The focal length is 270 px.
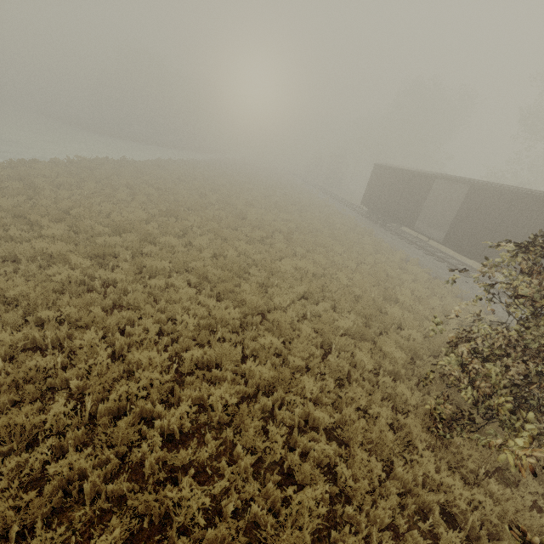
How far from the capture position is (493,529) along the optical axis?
4.32 m

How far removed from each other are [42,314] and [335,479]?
6.86m

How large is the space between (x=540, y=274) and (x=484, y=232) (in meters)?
11.5

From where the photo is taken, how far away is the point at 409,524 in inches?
169

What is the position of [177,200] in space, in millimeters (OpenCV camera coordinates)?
(-6343, -4807, 18203)

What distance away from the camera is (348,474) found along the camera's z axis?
15.5ft

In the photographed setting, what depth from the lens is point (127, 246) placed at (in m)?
10.1

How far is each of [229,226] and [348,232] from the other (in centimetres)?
917

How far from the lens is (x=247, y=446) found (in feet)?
15.7

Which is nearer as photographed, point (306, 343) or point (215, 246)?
point (306, 343)

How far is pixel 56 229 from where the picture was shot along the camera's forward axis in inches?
372

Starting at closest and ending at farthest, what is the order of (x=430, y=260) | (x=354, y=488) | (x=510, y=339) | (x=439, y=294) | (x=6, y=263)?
(x=354, y=488)
(x=510, y=339)
(x=6, y=263)
(x=439, y=294)
(x=430, y=260)

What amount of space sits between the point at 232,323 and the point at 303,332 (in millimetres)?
1958

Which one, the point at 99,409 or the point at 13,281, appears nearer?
the point at 99,409

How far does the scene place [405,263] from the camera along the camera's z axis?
16984mm

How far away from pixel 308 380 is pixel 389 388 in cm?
217

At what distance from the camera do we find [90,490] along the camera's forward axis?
3645mm

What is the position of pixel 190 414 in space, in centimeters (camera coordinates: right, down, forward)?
(-149, 262, 501)

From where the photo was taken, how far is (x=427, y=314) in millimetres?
10664

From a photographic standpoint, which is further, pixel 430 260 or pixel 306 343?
pixel 430 260

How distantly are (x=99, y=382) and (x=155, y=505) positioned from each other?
2.13m

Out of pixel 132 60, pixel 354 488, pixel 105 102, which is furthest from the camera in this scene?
pixel 105 102
